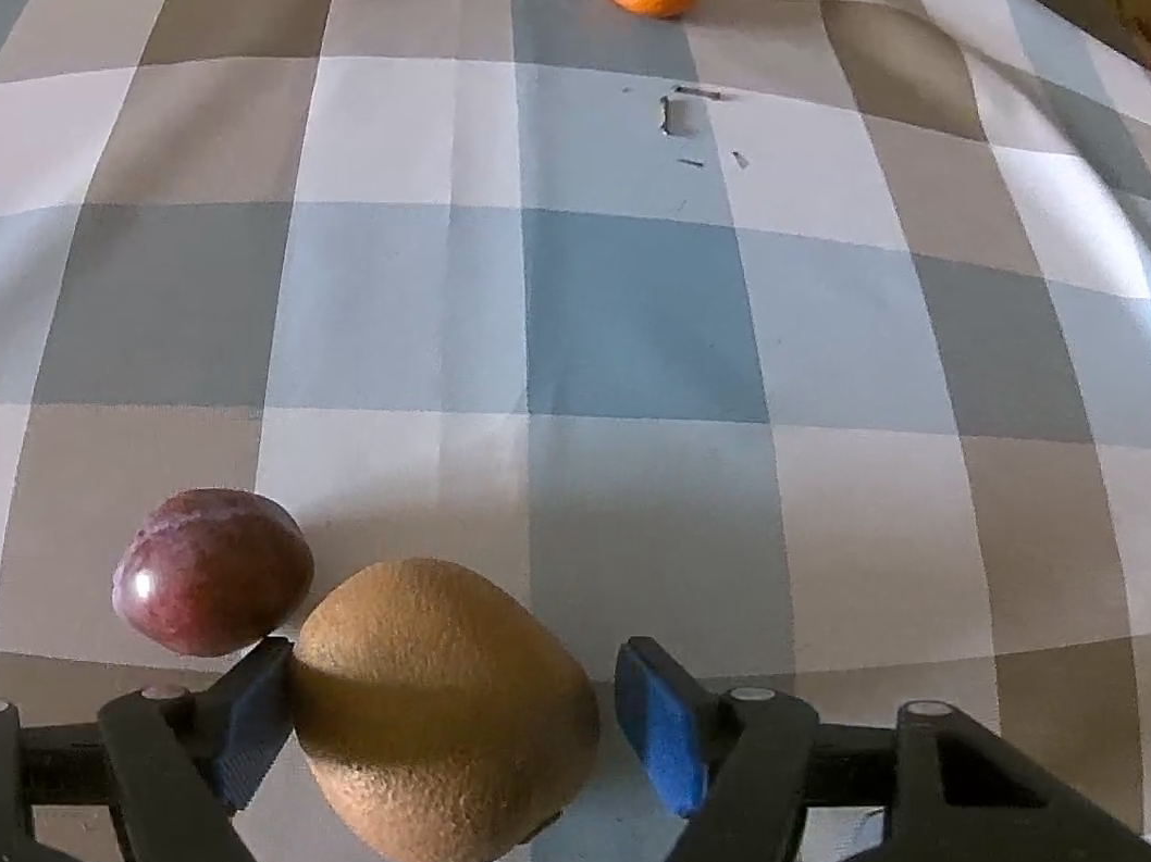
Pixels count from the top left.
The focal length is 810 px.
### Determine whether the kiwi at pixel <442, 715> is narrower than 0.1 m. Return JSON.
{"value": true}

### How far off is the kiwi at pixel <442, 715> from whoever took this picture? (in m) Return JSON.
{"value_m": 0.122}

